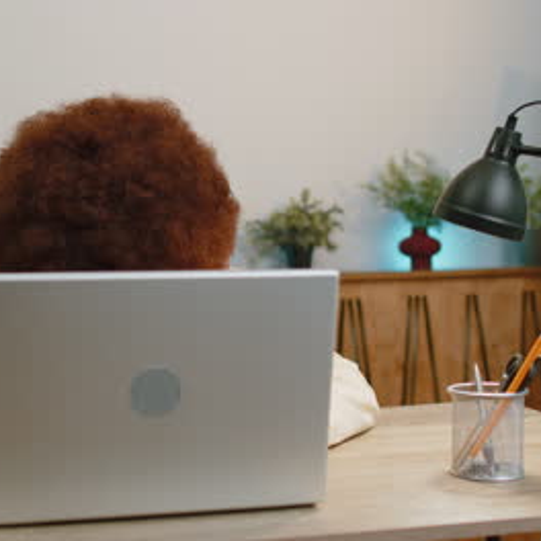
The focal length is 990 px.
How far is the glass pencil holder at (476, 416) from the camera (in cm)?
119.0
